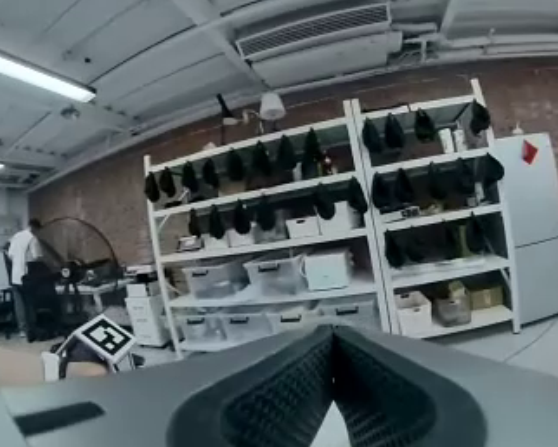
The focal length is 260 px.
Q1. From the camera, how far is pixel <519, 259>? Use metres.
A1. ~1.56 m

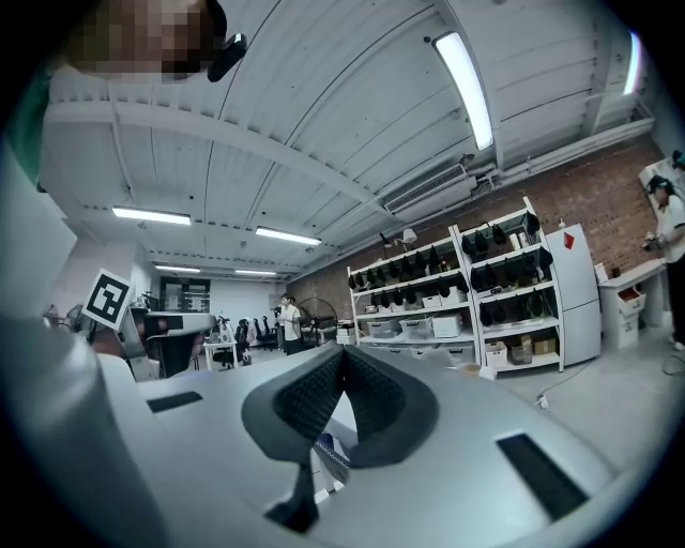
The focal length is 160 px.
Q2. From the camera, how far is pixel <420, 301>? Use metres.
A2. ~2.28 m

